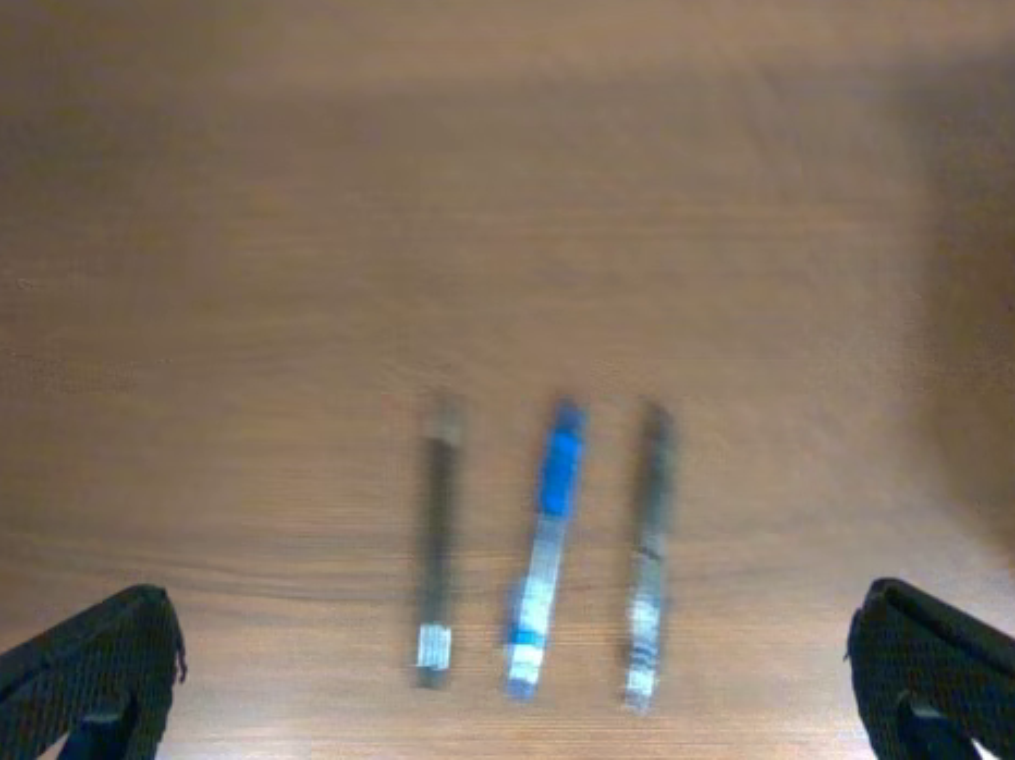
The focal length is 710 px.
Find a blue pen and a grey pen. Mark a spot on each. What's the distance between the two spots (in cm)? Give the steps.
Blue pen: at (528, 639), depth ≈ 34.1 cm
Grey pen: at (445, 425), depth ≈ 35.6 cm
Offset across the image ≈ 11.0 cm
Depth offset = 35.6 − 34.1 = 1.5 cm
Straight-line distance = √(offset across the image² + depth offset²) = √(11.0² + 1.5²) = 11.1 cm
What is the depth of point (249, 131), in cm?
37.9
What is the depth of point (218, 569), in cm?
35.5
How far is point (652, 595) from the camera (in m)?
0.341
